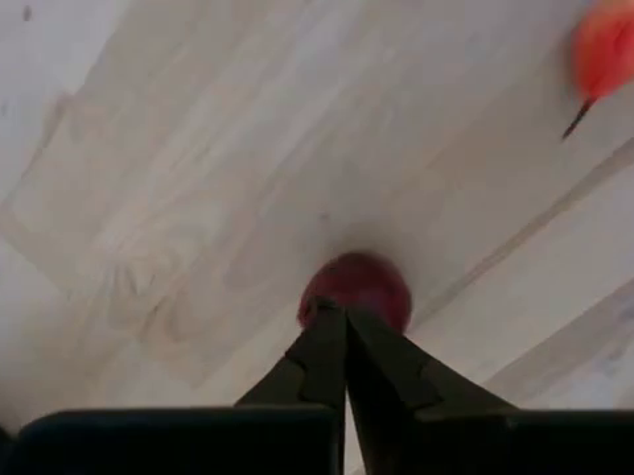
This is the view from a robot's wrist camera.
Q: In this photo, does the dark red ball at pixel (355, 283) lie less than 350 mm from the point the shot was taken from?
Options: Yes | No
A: Yes
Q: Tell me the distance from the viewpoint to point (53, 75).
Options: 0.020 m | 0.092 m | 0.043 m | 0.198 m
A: 0.198 m
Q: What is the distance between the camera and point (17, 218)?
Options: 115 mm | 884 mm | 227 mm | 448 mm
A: 227 mm
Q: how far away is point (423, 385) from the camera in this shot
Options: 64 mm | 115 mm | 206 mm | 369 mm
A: 64 mm
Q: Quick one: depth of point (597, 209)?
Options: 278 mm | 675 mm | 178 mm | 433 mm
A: 178 mm
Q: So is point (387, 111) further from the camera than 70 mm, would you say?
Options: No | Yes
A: Yes
